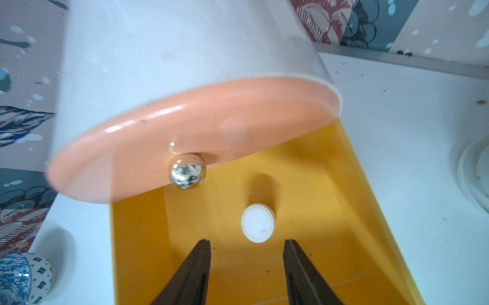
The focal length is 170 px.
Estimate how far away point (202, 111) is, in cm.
7.2
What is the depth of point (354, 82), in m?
0.310
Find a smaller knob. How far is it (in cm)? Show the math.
Location: (187, 165)
Edge pixels: (170, 171), (206, 171)
Size in the image = 206 - 170 = 36 px
Real size ≈ 2.1 cm
Depth = focal length * real size / size in the image = 170 * 2.1 / 36 = 9.9 cm
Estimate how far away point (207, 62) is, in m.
0.072
